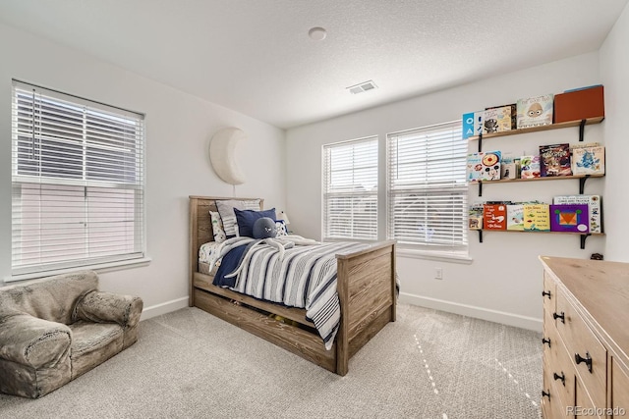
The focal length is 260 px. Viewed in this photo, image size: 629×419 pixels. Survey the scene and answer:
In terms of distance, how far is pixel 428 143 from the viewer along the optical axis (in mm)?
3061

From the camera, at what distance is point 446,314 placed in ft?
9.12

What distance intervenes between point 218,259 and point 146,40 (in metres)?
1.98

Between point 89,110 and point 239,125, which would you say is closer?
point 89,110

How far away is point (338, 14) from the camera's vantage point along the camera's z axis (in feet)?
5.83

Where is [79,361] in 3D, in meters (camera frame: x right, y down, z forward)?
(-1.56, 1.01, 1.72)

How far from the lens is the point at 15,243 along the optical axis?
200 cm

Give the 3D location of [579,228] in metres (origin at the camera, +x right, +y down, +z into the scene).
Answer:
(2.19, 0.15, 2.16)

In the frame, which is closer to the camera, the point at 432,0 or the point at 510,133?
the point at 432,0

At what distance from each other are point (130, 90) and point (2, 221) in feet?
4.94

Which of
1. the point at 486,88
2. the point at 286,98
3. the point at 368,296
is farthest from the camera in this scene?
the point at 286,98

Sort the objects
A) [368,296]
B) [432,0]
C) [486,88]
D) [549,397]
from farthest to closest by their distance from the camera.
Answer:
[486,88] > [368,296] > [432,0] > [549,397]

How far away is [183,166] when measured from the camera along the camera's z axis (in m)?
3.01

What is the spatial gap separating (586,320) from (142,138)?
3381 millimetres

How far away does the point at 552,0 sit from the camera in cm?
166

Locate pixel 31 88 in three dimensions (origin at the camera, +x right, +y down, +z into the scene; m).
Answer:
(-2.25, -0.96, 2.08)

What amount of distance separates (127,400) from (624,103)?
3693mm

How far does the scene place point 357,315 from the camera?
1992 millimetres

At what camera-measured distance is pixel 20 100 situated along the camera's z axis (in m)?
2.03

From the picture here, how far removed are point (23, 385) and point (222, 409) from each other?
121 centimetres

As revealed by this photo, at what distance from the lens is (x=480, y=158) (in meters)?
2.62

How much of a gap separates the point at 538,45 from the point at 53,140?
4060 millimetres

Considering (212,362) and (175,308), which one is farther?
(175,308)
